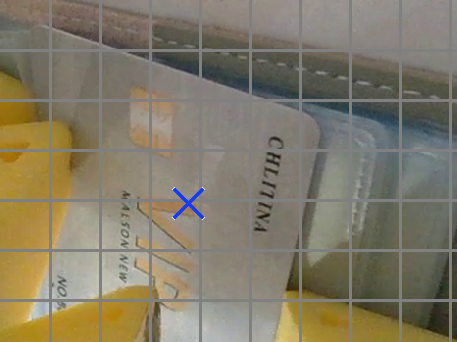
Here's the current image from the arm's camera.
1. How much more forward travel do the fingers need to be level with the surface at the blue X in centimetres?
1.0 centimeters
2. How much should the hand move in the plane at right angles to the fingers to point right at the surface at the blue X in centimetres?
Left: 0.5 centimeters, then up: 1.6 centimeters
